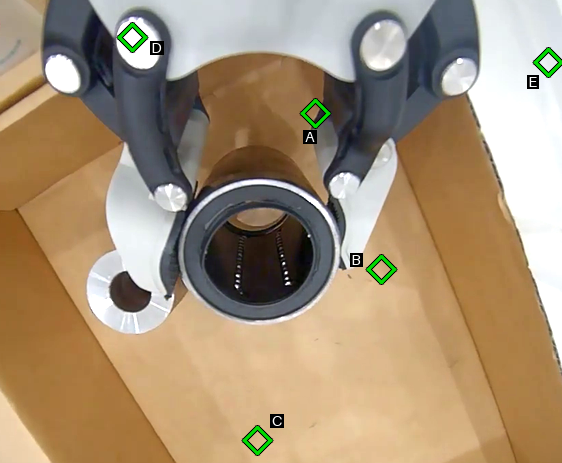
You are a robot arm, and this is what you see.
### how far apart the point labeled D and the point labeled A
133 mm

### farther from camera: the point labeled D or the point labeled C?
the point labeled C

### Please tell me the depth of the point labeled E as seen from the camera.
187 mm

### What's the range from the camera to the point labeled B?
189 mm

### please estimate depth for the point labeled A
179 mm

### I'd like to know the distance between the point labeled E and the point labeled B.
140 mm

